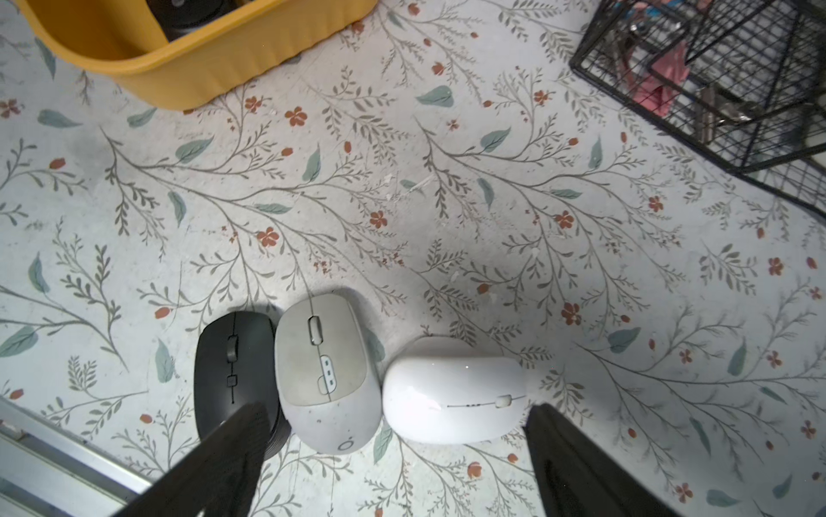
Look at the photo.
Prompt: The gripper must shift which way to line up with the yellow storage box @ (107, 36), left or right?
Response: Should be left.

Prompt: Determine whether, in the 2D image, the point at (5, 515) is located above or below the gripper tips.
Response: In the 2D image, the point at (5, 515) is below the gripper tips.

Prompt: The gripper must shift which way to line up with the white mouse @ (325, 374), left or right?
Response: Should be left.

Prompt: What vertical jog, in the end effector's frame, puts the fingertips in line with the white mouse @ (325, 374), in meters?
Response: Move 0.066 meters down.

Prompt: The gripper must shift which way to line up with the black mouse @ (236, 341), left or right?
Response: Should be left.

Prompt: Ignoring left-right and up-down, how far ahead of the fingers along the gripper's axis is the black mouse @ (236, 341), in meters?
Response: Close to 0.094 meters.

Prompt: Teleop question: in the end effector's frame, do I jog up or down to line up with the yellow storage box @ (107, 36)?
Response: Shift up.

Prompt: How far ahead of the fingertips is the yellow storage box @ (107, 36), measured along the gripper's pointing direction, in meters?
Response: It's 0.209 meters.

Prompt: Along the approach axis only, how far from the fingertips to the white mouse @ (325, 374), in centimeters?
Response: Still 7.7 centimeters.

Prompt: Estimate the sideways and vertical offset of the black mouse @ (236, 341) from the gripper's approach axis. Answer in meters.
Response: Go 0.118 meters left and 0.056 meters down.

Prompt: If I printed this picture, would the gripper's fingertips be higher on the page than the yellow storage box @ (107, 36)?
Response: No.

